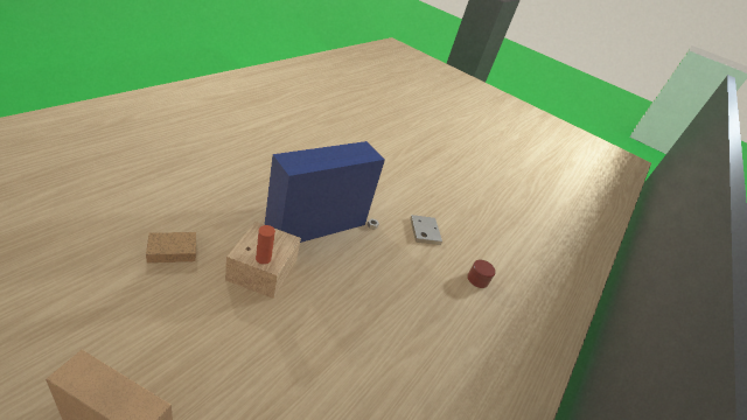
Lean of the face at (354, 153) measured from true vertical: 90°
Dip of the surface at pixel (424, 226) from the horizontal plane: 1°
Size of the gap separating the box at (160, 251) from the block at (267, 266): 5.7 cm
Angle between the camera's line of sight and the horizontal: 37°
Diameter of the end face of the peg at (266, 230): 2.3 cm
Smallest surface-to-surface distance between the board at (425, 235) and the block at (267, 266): 23.8 cm
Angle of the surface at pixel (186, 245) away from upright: 90°
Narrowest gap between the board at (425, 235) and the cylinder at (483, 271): 7.8 cm
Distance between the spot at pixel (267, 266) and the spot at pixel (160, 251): 16.6 cm
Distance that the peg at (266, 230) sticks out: 5.7 cm
